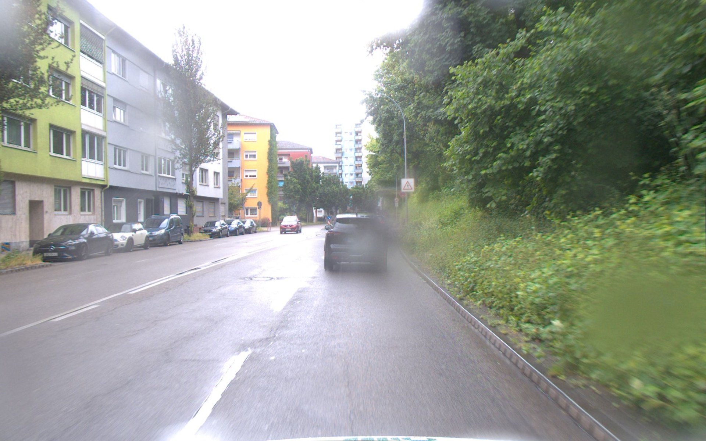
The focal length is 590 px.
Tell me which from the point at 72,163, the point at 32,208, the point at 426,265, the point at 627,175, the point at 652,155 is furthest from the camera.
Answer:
the point at 72,163

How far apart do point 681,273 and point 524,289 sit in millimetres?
2041

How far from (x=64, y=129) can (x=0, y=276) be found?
16778 mm

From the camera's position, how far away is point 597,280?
600 cm

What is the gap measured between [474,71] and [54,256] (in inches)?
734

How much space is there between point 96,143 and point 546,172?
3159cm

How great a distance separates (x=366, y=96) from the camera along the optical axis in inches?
1636

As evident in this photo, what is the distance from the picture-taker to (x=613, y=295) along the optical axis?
535 centimetres

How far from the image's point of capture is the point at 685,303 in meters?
4.23

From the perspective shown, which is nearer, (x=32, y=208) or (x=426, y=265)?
(x=426, y=265)

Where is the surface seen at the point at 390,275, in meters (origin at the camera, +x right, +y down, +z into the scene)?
(0.86, 1.49, 16.05)

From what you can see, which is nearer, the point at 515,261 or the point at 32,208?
the point at 515,261

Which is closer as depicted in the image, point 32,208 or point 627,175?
point 627,175

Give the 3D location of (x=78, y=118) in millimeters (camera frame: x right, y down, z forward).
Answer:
(-15527, -5215, 32898)

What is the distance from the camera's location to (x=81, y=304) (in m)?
10.1

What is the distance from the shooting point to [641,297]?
16.6ft

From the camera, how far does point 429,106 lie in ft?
51.8

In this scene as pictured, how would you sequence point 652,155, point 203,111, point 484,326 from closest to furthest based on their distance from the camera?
point 484,326, point 652,155, point 203,111

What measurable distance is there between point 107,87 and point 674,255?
123ft

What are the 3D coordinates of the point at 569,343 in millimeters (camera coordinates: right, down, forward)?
(1990, 1142, 5614)

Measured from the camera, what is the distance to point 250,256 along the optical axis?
22362mm

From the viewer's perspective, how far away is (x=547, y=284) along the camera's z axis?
20.0ft

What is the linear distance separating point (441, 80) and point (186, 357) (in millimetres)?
14056
